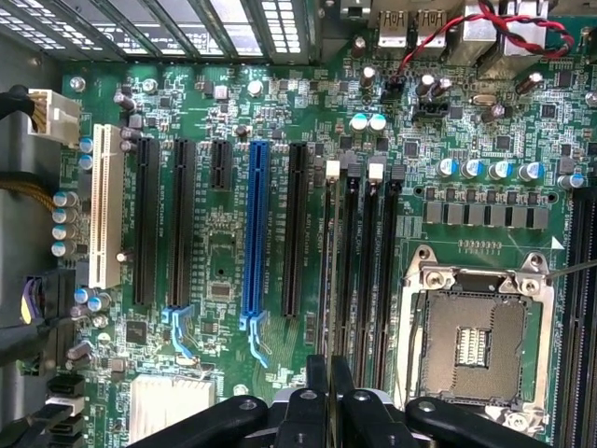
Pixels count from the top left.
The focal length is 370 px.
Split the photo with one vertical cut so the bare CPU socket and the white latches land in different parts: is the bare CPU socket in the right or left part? right
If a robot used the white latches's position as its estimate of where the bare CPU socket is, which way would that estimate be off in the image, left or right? left
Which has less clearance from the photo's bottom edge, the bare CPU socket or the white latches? the bare CPU socket
